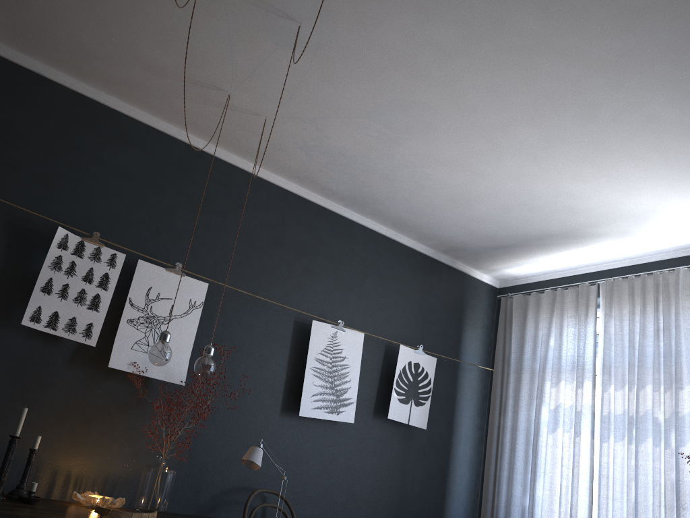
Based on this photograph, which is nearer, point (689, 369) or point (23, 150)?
point (23, 150)

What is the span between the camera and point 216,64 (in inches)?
125

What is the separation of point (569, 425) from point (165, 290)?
3.02 m

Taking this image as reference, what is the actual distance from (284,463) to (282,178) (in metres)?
1.97

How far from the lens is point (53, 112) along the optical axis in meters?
3.46

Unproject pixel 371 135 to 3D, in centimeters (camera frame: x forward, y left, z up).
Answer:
(357, -16, 79)

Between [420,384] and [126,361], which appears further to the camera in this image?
[420,384]

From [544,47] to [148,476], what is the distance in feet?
9.45

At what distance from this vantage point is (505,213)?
4238 millimetres

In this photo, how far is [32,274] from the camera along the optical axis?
10.7 feet

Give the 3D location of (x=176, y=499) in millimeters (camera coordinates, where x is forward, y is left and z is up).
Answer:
(3515, 993, -1357)

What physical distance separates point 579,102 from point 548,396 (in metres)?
2.50

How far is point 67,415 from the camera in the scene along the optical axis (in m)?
3.24

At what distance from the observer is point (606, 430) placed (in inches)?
161

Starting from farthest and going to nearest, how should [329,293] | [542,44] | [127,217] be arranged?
[329,293] → [127,217] → [542,44]

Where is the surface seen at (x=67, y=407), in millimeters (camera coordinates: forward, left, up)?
(3250, 1508, -756)

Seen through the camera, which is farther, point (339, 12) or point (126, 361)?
point (126, 361)

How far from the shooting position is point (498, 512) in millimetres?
4652

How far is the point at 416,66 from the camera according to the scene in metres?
2.91

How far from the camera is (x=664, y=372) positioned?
3.90 meters

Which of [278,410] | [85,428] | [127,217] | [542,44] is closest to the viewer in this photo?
[542,44]

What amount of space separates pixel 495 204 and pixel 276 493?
2.41m

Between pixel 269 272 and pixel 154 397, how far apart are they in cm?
113
